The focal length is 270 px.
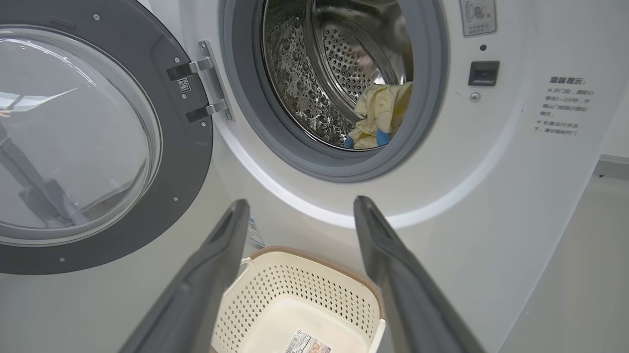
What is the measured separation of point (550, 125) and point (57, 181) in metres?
0.567

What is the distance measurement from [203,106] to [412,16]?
0.348 meters

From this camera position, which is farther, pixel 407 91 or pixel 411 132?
pixel 407 91

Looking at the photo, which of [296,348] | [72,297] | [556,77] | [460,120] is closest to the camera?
[556,77]

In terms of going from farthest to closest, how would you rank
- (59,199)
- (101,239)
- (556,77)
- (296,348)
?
1. (296,348)
2. (101,239)
3. (59,199)
4. (556,77)

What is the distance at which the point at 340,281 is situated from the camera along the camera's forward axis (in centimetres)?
49.1

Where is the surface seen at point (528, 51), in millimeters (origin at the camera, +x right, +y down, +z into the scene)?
(162, -94, 199)

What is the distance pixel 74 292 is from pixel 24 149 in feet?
2.014

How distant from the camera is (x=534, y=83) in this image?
0.204 meters

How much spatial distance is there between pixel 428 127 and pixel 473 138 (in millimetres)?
45

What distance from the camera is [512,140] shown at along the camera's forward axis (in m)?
0.235

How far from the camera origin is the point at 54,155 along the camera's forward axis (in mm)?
328

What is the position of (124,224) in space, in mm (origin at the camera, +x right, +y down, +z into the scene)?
(-329, 84, 436)

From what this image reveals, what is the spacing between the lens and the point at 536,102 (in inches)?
8.23

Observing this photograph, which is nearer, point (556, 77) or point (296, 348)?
point (556, 77)

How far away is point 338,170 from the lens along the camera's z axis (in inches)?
16.18

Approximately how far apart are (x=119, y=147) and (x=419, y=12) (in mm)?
424

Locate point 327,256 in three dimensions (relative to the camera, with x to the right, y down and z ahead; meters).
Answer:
(0.025, 0.161, 0.536)

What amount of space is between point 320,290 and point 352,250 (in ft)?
0.446

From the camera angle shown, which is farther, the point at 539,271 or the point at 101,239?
the point at 101,239

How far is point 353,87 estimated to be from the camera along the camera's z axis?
1.983ft

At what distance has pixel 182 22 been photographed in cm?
39.3

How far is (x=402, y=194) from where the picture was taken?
0.365 meters
